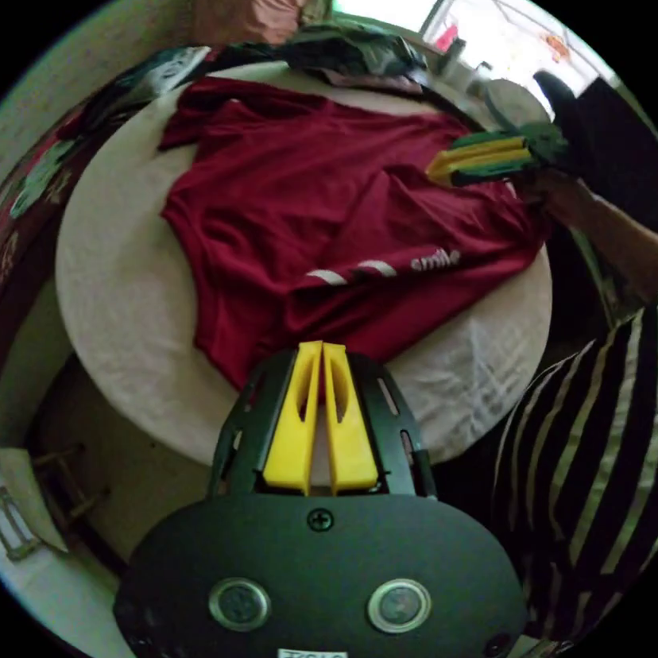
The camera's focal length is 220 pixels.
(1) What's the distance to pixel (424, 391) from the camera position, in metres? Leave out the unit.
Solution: 0.204
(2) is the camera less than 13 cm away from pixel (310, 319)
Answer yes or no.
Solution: no
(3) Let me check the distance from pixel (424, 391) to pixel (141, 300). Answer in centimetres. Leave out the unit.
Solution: 29.3
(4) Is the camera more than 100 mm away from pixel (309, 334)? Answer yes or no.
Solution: yes
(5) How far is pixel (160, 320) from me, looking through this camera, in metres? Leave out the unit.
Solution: 0.168
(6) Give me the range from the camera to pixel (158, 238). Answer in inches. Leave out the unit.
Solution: 7.2
